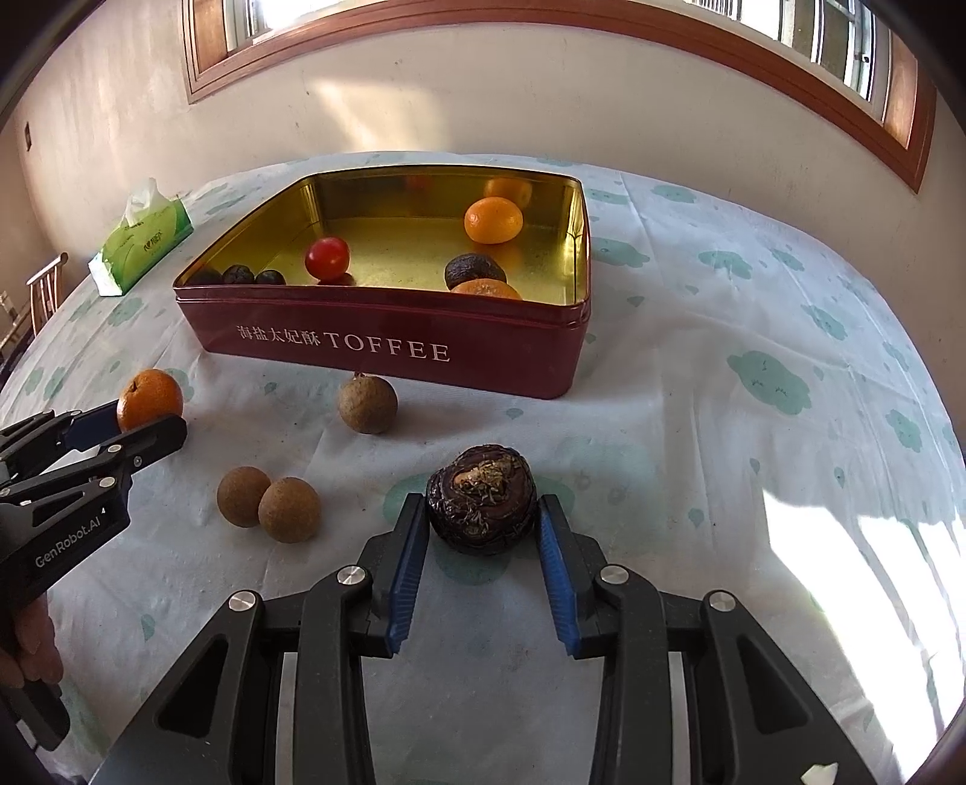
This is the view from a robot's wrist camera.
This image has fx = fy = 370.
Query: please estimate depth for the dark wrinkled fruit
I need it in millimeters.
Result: 109 mm
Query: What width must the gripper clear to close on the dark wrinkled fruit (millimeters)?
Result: 36 mm
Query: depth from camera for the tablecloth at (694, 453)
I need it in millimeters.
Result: 148 mm
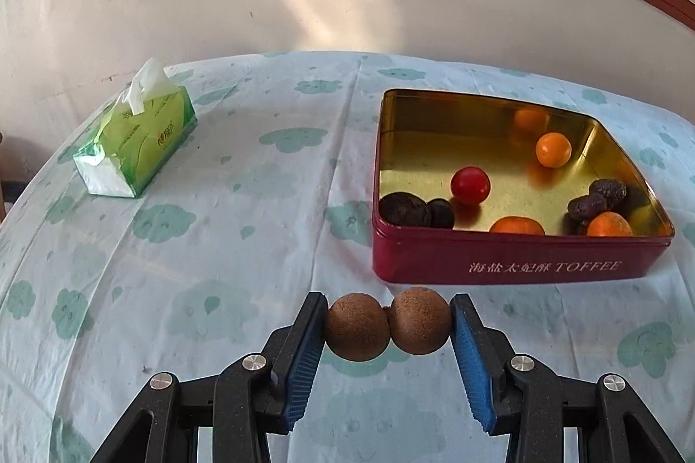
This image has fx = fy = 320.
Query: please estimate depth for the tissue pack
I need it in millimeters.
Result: 235 mm
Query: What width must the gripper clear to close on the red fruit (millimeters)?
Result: 31 mm
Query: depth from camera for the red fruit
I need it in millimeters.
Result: 239 mm
